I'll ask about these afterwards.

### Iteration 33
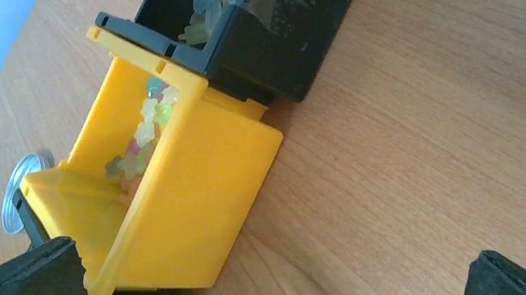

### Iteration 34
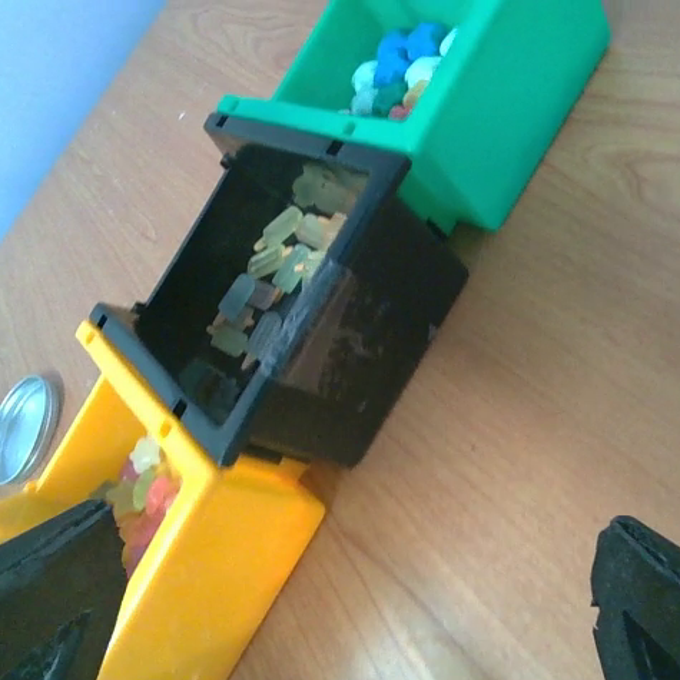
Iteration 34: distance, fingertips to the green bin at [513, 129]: 0.183 metres.
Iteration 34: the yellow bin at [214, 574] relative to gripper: 0.055 metres to the left, 0.096 metres down, 0.077 metres forward.
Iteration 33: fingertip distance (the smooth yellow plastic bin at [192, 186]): 0.123 metres.
